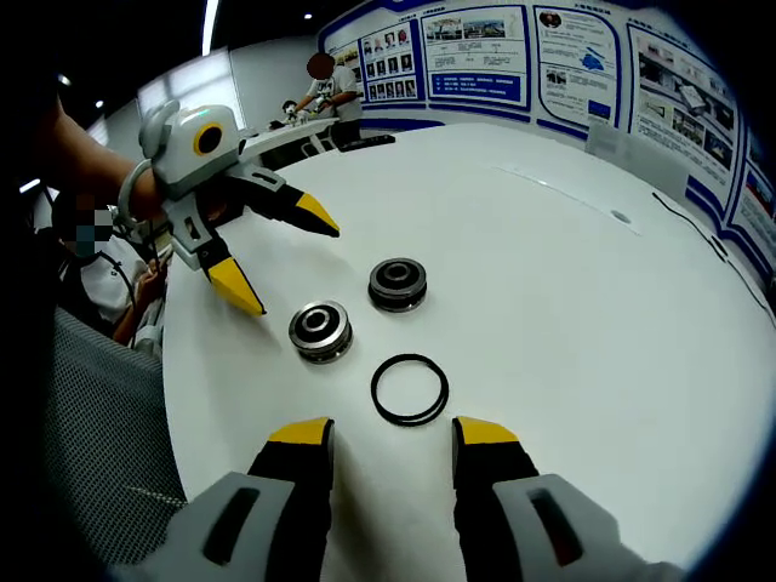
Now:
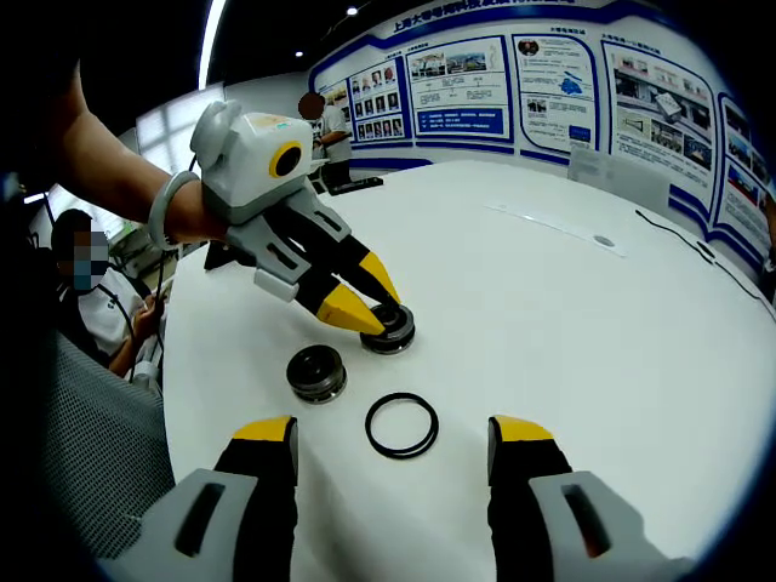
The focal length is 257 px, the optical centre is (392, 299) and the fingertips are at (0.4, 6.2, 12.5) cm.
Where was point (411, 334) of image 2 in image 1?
[423, 291]
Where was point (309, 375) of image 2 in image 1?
[312, 332]
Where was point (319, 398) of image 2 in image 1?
[323, 357]
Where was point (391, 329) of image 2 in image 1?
[401, 285]
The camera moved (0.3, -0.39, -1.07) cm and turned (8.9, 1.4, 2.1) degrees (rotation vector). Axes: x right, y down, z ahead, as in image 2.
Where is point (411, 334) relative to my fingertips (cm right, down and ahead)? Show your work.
In image 1: (423, 291)
Lens distortion: small
Corrected for the turn = (423, 291) rotated by (-8.9, -1.4, -2.1) degrees = (417, 330)
Disparity in x = 417 - 411 = 6 px, too small to triangulate
Estimated depth ~ 19.7 cm
Right of the camera = (x - centre x) * depth / focal length = (411 - 392) * 19.7 / 257 = 1.5 cm
Down from the camera = (y - centre y) * depth / focal length = (334 - 299) * 19.7 / 257 = 2.7 cm
Offset = (right, down, depth) - fingertips = (1.5, 2.7, 19.7) - (0.4, 6.2, 12.5) = (1.1, -3.5, 7.2) cm
Would the fingertips close on that exact spot? no
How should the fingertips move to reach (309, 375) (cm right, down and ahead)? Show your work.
In image 1: (312, 332)
Lens distortion: small
Corrected for the turn = (312, 332) rotated by (-8.9, -1.4, -2.1) degrees = (304, 377)
Disparity in x = 304 - 309 = -5 px, too small to triangulate
Estimated depth ~ 16.2 cm
Right of the camera ~ -5.6 cm
Down from the camera ~ 5.1 cm
Offset = (right, down, depth) - fingertips = (-5.6, 5.1, 16.2) - (0.4, 6.2, 12.5) = (-6.0, -1.1, 3.7) cm
Would the fingertips close on that exact spot? no
